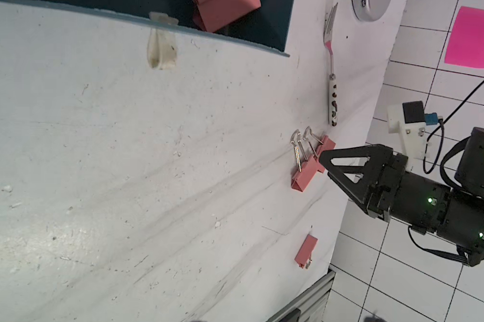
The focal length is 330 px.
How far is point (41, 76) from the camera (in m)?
0.17
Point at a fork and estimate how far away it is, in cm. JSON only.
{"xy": [331, 16], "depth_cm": 42.6}
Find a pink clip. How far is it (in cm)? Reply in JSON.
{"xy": [305, 252], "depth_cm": 58.8}
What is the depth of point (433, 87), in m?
0.75
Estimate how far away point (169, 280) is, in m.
0.31
